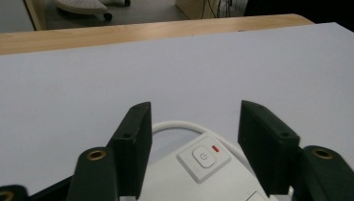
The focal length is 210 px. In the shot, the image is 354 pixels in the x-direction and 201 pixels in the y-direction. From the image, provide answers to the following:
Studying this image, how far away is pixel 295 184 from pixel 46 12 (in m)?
1.981

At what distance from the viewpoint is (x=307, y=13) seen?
40.36 inches

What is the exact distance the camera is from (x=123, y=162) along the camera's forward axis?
7.4 cm

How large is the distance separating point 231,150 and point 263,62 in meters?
0.189

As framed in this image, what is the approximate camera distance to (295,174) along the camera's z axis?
0.069 metres

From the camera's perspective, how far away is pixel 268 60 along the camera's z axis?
0.340 m

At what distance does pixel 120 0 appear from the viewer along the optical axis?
1.926 m

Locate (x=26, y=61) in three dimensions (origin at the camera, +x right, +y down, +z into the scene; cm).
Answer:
(-18.6, -4.7, 25.2)

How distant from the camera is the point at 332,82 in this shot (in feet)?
1.048

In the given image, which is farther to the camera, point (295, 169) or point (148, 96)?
point (148, 96)

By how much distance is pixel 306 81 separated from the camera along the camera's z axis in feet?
1.027

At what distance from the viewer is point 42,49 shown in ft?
0.988

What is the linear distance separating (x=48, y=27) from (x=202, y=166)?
168.3cm

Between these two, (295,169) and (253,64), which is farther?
(253,64)

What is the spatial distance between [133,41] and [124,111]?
0.143 m

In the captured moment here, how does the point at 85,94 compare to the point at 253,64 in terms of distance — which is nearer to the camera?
the point at 85,94

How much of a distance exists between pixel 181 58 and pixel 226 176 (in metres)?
0.191

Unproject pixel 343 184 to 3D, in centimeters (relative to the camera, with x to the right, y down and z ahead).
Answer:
(4.3, 2.2, 5.3)

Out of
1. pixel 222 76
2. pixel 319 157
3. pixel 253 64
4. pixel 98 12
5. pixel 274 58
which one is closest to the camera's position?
pixel 319 157

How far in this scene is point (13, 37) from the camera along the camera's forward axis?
0.313 meters

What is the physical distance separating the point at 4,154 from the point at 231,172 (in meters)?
0.186

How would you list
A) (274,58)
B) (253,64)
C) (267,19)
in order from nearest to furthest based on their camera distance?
(253,64)
(274,58)
(267,19)

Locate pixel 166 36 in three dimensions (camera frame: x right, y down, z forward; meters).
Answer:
(-0.019, -0.117, 0.380)
